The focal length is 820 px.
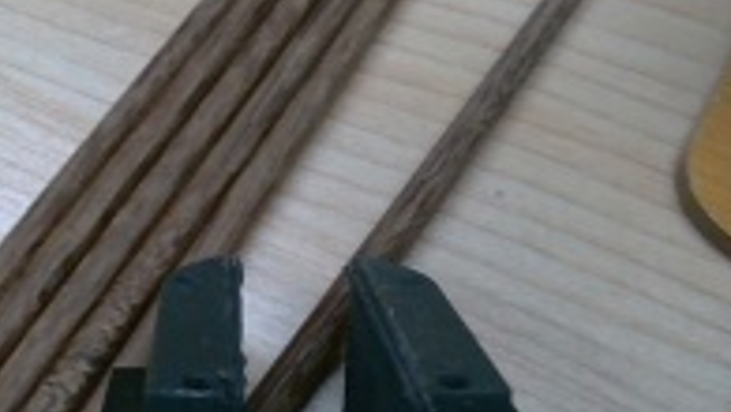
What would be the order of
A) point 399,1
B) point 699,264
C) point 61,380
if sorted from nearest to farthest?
1. point 61,380
2. point 699,264
3. point 399,1

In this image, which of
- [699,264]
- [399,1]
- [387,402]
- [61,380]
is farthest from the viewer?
[399,1]

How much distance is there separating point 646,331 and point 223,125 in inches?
2.67

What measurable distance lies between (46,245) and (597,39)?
9.4cm

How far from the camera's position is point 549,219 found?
127mm

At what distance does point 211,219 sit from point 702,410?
0.071 meters

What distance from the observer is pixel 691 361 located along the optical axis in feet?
0.387

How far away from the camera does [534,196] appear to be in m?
0.129

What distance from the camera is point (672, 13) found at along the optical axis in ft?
0.482

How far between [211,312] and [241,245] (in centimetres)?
3.9

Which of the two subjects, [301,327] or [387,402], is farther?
[301,327]

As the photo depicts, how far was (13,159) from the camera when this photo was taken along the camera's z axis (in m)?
0.126

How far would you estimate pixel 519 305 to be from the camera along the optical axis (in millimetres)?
120

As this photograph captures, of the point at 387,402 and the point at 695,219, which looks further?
the point at 695,219

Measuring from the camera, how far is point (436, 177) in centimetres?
12.9

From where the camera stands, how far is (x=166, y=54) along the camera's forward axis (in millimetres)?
134

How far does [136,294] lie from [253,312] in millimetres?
17

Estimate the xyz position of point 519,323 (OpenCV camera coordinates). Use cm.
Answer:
(2.1, 1.7, 11.9)

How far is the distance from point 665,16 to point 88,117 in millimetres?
96

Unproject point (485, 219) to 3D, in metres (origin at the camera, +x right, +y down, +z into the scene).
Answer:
(0.017, 0.002, 0.126)

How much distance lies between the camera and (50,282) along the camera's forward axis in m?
0.112

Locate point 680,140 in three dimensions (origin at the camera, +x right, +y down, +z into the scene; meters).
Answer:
(0.047, -0.010, 0.135)

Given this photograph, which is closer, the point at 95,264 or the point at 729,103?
the point at 95,264
